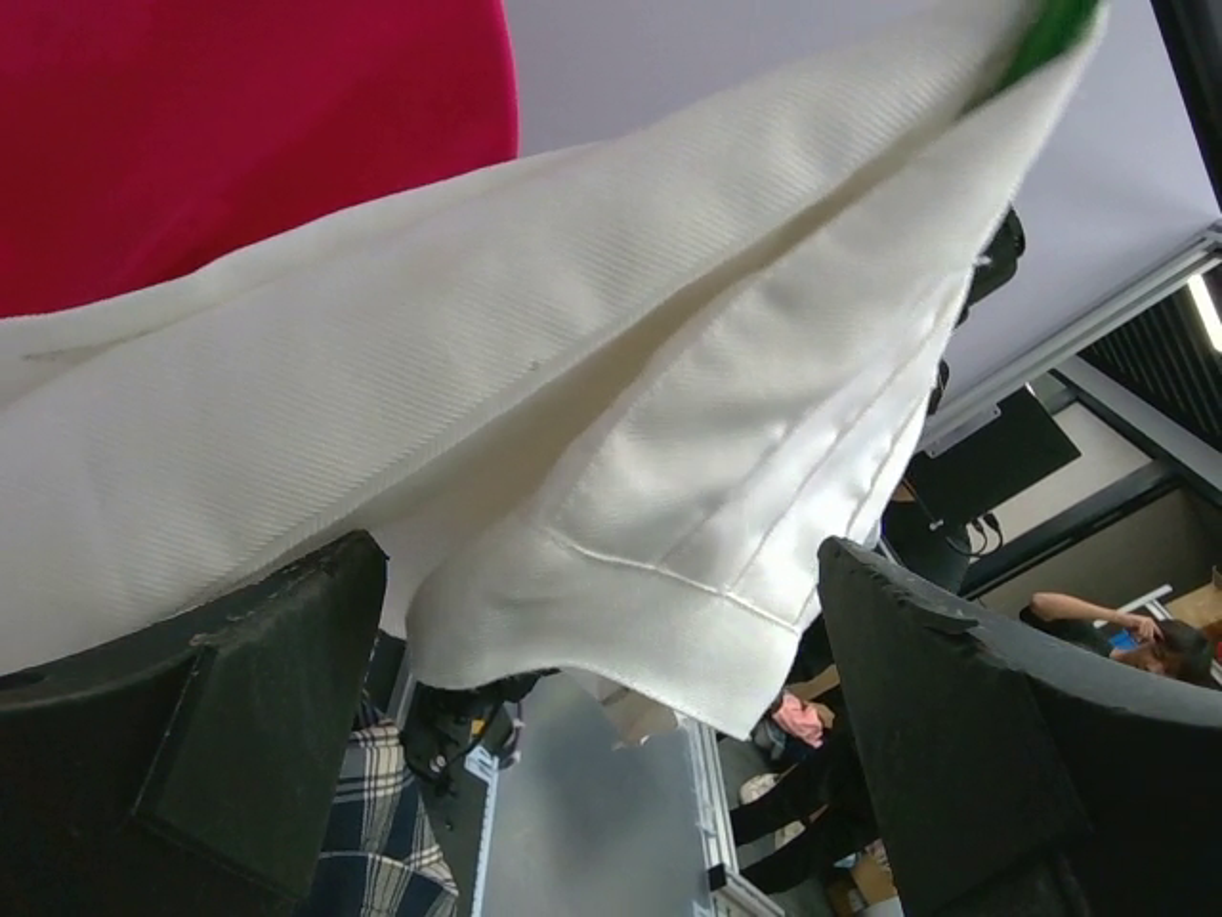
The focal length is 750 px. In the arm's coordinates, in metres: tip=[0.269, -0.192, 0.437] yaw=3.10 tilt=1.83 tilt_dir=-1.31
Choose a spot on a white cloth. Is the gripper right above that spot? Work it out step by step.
White cloth: pixel (604, 377)
Spot straight below the gripper: (604, 562)
Error right in the picture ≈ -0.026 m
Error up in the picture ≈ 0.010 m
Picture right, in the arm's axes = (cos(yaw), sin(yaw)) = (cos(3.10), sin(3.10)) = (-0.999, 0.042)
Picture up, in the arm's axes = (-sin(yaw), cos(yaw)) = (-0.042, -0.999)
Move = error right · picture right + error up · picture up = -0.026 · (-0.999, 0.042) + 0.010 · (-0.042, -0.999) = (0.026, -0.011) m
Goal = tip + move = (0.269, -0.192) + (0.026, -0.011) = (0.295, -0.203) m
Distance to move = √(0.026² + (-0.011)²) = 0.028 m
Lined up (within 0.02 m)? 0.028 ≥ 0.02, so no
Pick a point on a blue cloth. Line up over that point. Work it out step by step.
Blue cloth: pixel (384, 868)
Spot straight below the gripper: (604, 562)
Error right in the picture ≈ 0.141 m (measured parallel to the ground, though from here the point appears left of the landing spot)
Error up in the picture ≈ 0.132 m (measured parallel to the ground, though from here the point appears below the landing spot)
Picture right, in the arm's axes = (cos(yaw), sin(yaw)) = (cos(3.10), sin(3.10)) = (-0.999, 0.042)
Picture up, in the arm's axes = (-sin(yaw), cos(yaw)) = (-0.042, -0.999)
Move = error right · picture right + error up · picture up = 0.141 · (-0.999, 0.042) + 0.132 · (-0.042, -0.999) = (-0.146, -0.126) m
Goal = tip + move = (0.269, -0.192) + (-0.146, -0.126) = (0.123, -0.318) m
Distance to move = √((-0.146)² + (-0.126)²) = 0.193 m
Already lined up (within 0.02 m)? 0.193 ≥ 0.02, so no
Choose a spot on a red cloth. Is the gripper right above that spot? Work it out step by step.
Red cloth: pixel (180, 132)
Spot straight below the gripper: (604, 562)
Error right in the picture ≈ -0.207 m
Error up in the picture ≈ 0.337 m
Picture right, in the arm's axes = (cos(yaw), sin(yaw)) = (cos(3.10), sin(3.10)) = (-0.999, 0.042)
Picture up, in the arm's axes = (-sin(yaw), cos(yaw)) = (-0.042, -0.999)
Move = error right · picture right + error up · picture up = -0.207 · (-0.999, 0.042) + 0.337 · (-0.042, -0.999) = (0.193, -0.345) m
Goal = tip + move = (0.269, -0.192) + (0.193, -0.345) = (0.462, -0.537) m
Distance to move = √(0.193² + (-0.345)²) = 0.395 m
Lined up (within 0.02 m)? 0.395 ≥ 0.02, so no
